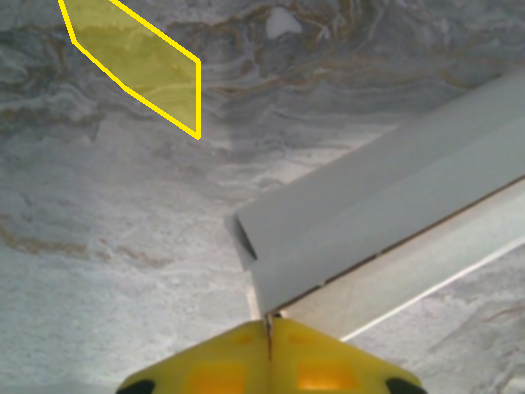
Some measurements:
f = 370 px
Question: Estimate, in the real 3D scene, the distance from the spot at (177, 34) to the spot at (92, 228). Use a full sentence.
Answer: From the spot at (177, 34) to the spot at (92, 228) it is 0.13 m.

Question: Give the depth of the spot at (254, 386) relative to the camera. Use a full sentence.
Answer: The spot at (254, 386) is at a depth of 0.06 m.

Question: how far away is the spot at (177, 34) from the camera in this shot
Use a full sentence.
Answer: From the viewpoint of this photo, the spot at (177, 34) is 0.22 m away.

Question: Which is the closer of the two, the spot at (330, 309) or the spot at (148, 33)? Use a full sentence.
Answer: Comparing how far the spot at (330, 309) and the spot at (148, 33) are from the camera, the nearer is the spot at (330, 309).

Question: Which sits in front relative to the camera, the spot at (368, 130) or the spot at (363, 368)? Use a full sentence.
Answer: Looking at the spot at (368, 130) and the spot at (363, 368), what sits nearer the lens is the spot at (363, 368).

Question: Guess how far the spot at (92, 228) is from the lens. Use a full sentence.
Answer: Looking through the camera, the spot at (92, 228) is about 0.23 m away.

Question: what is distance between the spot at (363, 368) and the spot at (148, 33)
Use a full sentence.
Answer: As the crow flies, the spot at (363, 368) to the spot at (148, 33) is 0.22 m.

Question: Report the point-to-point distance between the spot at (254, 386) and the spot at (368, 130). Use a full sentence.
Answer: In the real scene, the spot at (254, 386) and the spot at (368, 130) are separated by 0.21 m, point to point.

